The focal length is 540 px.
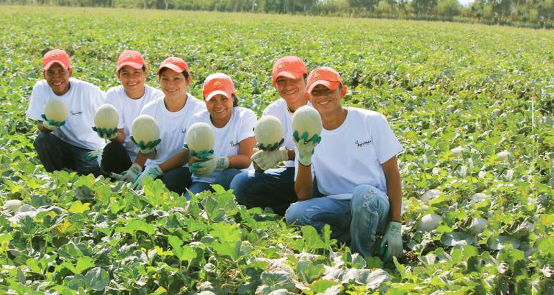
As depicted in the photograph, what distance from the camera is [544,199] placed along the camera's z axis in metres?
3.55

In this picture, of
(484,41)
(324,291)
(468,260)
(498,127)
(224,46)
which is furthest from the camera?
(484,41)

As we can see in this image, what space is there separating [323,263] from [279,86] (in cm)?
162

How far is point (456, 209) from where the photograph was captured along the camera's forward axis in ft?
11.6

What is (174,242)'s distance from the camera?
2346mm

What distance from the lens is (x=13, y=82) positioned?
7621 mm

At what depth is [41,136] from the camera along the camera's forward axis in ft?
14.9

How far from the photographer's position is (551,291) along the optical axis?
251cm

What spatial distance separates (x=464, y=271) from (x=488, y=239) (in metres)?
0.57

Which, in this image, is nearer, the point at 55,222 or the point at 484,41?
the point at 55,222

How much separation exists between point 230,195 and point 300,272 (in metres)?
0.83

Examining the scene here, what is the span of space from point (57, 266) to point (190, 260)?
57 centimetres

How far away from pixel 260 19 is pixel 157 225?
2871 centimetres

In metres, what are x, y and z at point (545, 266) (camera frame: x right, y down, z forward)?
(1.30, 0.58, 2.62)

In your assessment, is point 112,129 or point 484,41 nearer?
point 112,129

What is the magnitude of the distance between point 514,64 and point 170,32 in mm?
11472

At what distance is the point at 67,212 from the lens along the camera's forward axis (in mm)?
2855

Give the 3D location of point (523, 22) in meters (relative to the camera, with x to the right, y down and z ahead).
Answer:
(22.82, -11.59, 50.22)

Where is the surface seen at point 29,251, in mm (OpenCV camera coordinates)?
(-1165, 490, 2549)

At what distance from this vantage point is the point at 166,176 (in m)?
4.11

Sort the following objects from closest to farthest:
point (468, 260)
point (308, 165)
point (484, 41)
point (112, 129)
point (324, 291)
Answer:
point (324, 291), point (468, 260), point (308, 165), point (112, 129), point (484, 41)

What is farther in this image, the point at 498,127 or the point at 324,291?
the point at 498,127

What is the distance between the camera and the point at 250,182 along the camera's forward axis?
3811mm
